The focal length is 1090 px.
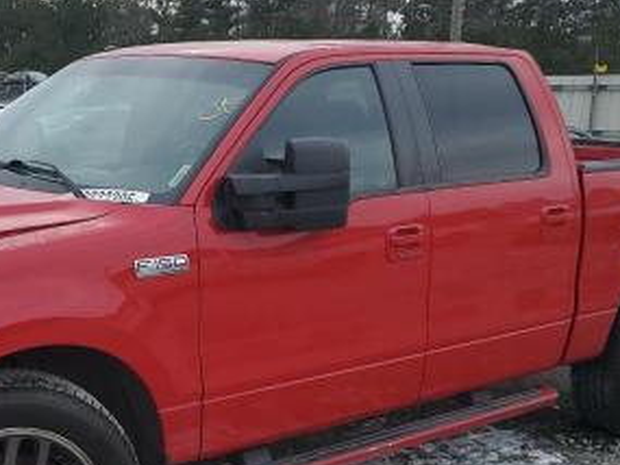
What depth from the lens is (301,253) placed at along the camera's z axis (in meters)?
3.88

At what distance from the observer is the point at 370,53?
14.8 ft

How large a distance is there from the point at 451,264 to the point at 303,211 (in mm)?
983

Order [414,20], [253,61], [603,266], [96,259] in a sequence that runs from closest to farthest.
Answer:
1. [96,259]
2. [253,61]
3. [603,266]
4. [414,20]

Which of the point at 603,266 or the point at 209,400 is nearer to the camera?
the point at 209,400

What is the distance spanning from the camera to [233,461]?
15.2 ft

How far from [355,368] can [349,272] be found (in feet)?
1.24

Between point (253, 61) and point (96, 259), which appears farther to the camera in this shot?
point (253, 61)

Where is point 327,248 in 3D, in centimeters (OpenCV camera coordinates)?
(6, 6, 396)

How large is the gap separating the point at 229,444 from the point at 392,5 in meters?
68.2

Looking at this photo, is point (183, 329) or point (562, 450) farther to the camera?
point (562, 450)

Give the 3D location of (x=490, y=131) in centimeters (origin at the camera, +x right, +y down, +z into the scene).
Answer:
(77, -43, 489)

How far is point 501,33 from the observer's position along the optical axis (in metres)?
64.1

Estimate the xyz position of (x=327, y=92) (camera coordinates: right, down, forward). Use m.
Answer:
(0.06, -0.53, 4.23)

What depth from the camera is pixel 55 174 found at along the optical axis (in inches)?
153

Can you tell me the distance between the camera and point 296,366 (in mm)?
3916

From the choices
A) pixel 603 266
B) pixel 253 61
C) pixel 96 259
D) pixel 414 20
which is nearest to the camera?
pixel 96 259

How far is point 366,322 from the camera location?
414cm

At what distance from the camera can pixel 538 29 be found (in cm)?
6363

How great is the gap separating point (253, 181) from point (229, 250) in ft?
0.82

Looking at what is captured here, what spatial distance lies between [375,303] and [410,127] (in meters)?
0.78

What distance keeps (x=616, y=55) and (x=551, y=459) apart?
52.7 metres

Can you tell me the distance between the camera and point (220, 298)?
3.65 meters
